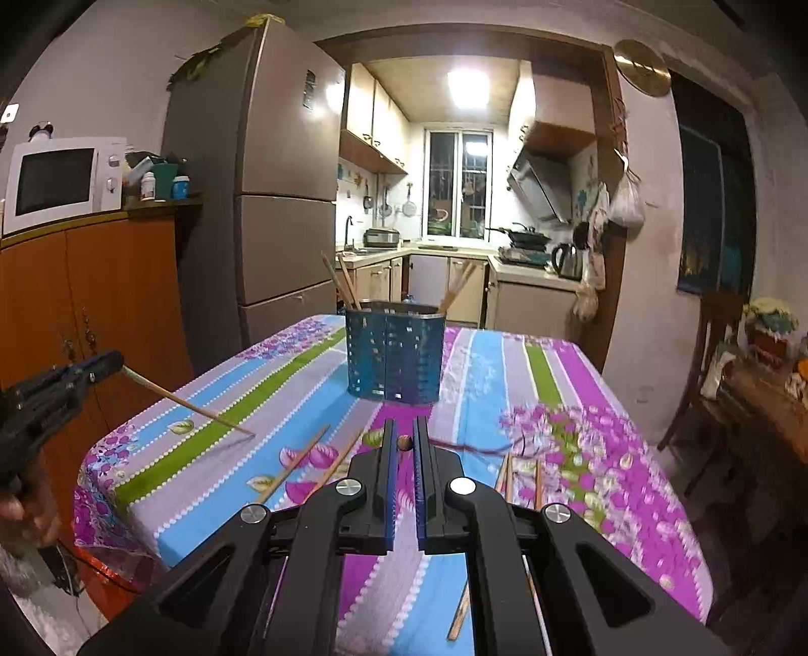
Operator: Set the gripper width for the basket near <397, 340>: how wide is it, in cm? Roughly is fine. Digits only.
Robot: 14
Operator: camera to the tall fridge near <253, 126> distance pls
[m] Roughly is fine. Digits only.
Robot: 0.70
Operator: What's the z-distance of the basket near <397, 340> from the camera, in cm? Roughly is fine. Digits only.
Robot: 44
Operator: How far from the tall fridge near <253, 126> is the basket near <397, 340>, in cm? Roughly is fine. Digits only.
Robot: 85
